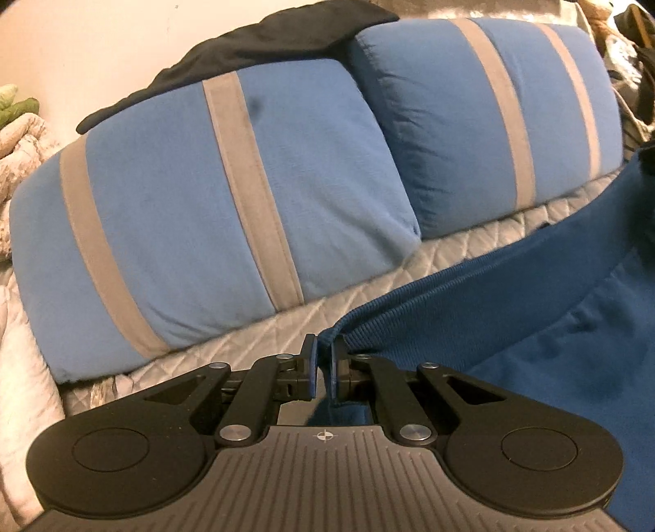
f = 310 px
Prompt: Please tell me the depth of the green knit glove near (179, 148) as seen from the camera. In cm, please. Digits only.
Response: not in the image

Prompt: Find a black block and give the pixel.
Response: no black block visible

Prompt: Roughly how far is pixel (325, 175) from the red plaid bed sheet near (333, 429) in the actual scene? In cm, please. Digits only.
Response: red plaid bed sheet not visible

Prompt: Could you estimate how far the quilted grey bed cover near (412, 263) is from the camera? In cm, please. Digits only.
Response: 39.0

